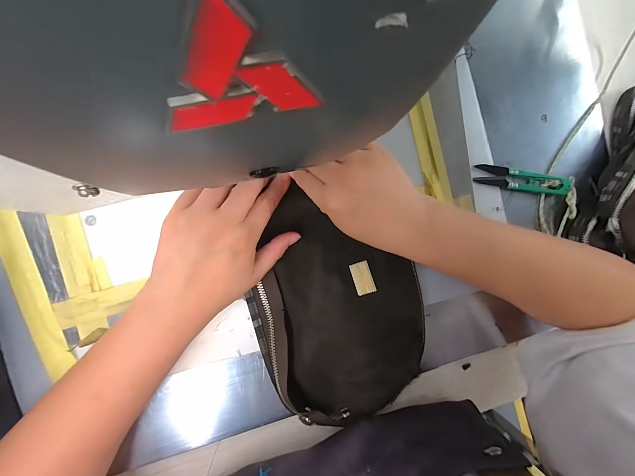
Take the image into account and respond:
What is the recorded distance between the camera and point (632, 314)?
222 mm

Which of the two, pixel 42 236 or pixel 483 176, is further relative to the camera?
pixel 483 176

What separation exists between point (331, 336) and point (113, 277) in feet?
0.67

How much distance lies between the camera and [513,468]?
0.613ft

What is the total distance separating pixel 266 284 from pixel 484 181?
248 mm

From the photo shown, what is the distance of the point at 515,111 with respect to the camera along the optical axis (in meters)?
0.30

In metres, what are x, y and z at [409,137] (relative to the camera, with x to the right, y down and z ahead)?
(0.094, -0.103, 0.285)

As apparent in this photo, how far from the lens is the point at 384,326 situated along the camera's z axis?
0.27 meters

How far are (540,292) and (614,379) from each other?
7.2 cm

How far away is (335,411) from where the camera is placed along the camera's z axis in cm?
26.8

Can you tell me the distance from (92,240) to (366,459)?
0.30 meters

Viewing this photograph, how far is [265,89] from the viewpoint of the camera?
60mm

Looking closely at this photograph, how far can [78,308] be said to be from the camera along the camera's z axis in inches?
9.43

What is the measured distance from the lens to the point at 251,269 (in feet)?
0.76

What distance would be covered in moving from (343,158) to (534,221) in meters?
0.24

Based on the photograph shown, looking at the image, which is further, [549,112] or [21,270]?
[549,112]

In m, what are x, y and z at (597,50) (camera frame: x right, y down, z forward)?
(0.342, -0.229, 0.338)

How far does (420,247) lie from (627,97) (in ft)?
1.08

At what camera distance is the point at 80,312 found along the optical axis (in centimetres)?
24.0

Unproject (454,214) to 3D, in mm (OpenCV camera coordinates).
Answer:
(116, -20, 234)

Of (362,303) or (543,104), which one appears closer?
(362,303)
